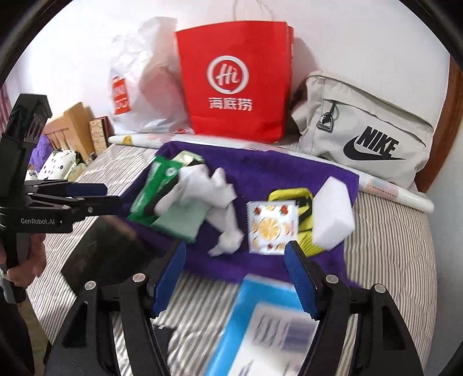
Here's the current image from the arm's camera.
camera range to the purple towel = 30.5cm.
depth at the red Haidilao bag at (234, 84) = 30.2cm.
the white glove distance from lens = 24.5cm.
camera proximity the Nike bag at (364, 133) vs the orange-print sachet = The orange-print sachet.
the white sponge block camera depth = 17.1cm.
